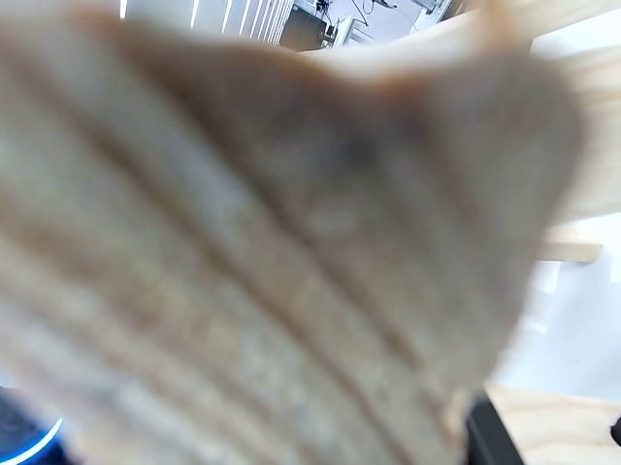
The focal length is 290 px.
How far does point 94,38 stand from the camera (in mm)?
103

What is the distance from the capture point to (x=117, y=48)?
0.342ft
